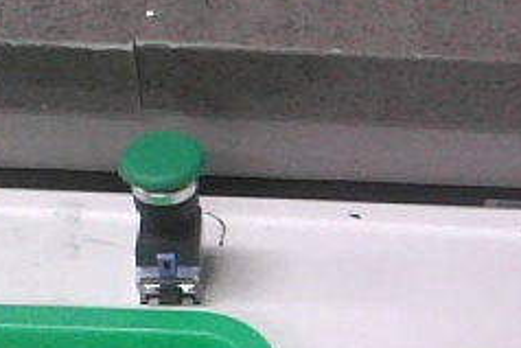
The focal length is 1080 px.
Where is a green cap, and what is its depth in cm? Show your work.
Pixel: (167, 160)
Opposite edges: (121, 161), (204, 161)
Apparent size = 204 − 121 = 83 px
Physical size ≈ 3.7 cm
Distance = focal length × physical size / apparent size = 1080 × 3.7 / 83 = 48.1 cm
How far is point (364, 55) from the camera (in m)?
0.51
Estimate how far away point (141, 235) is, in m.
0.50
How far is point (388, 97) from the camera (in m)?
0.53
